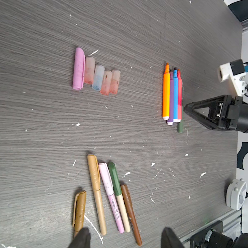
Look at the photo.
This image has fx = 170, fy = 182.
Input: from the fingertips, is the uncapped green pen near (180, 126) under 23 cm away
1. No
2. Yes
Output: 1
